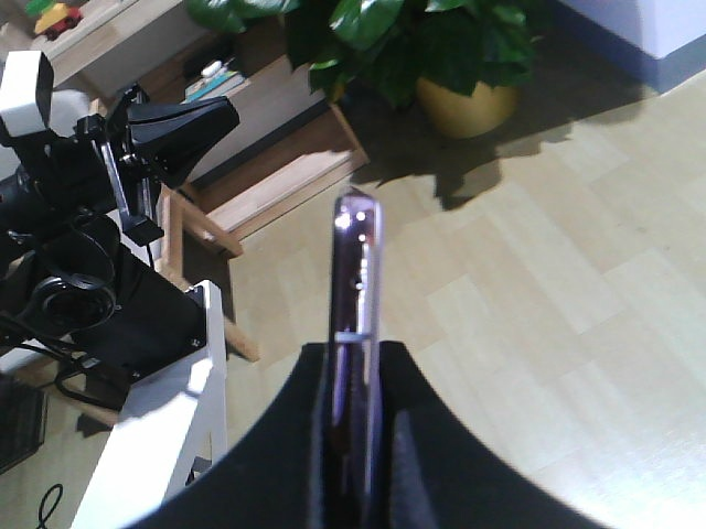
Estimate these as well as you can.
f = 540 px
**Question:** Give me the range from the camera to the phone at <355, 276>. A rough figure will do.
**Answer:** about 0.1 metres

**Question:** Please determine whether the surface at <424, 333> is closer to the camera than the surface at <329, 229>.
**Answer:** yes

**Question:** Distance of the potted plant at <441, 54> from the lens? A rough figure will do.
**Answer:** about 1.3 metres

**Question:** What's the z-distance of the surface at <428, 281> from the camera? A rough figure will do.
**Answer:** about 1.5 metres

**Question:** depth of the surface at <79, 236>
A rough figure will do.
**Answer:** about 0.4 metres

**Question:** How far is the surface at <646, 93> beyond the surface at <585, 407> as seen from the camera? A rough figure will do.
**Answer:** about 0.4 metres

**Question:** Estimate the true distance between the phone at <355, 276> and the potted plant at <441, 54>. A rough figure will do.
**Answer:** about 1.3 metres

